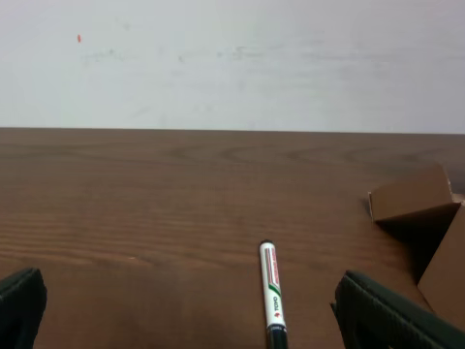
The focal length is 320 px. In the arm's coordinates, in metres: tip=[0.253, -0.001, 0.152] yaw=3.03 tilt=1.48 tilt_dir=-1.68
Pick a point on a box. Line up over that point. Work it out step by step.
Box: pixel (414, 203)
Spot straight below the gripper: below the image
Offset right in the image ≈ 0.223 m
Offset up in the image ≈ 0.184 m
Image right, in the arm's axes = (cos(yaw), sin(yaw)) = (cos(3.03), sin(3.03)) = (-0.994, 0.111)
Image up, in the arm's axes = (-sin(yaw), cos(yaw)) = (-0.111, -0.994)
Move = offset right × image right + offset up × image up = 0.223 × (-0.994, 0.111) + 0.184 × (-0.111, -0.994) = (-0.242, -0.158) m
Target = tip + move = (0.253, -0.001) + (-0.242, -0.158) = (0.011, -0.159) m
Distance to move = √((-0.242)² + (-0.158)²) = 0.289 m
Lined up before moving (within 0.02 m)? 0.289 ≥ 0.02, so no
